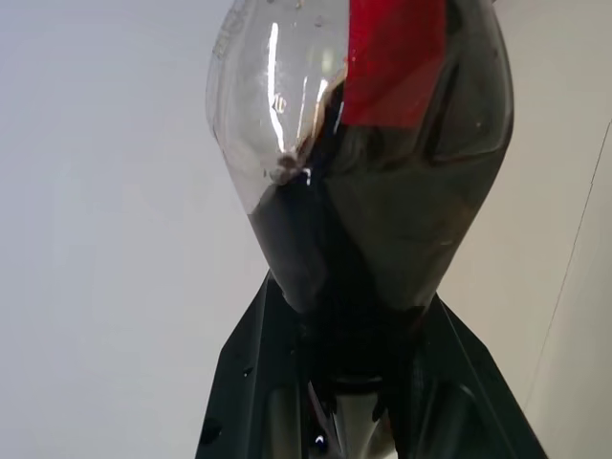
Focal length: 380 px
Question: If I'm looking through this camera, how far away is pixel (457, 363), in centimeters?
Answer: 6.5 centimeters or so.

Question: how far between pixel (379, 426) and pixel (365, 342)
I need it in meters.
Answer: Estimated: 0.022 meters.

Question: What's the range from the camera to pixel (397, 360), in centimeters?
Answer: It's 7.1 centimeters away.

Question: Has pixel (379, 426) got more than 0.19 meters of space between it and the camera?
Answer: no

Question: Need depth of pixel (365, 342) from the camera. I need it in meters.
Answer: 0.069 meters or so.

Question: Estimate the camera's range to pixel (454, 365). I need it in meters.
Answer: I'd say 0.065 meters.

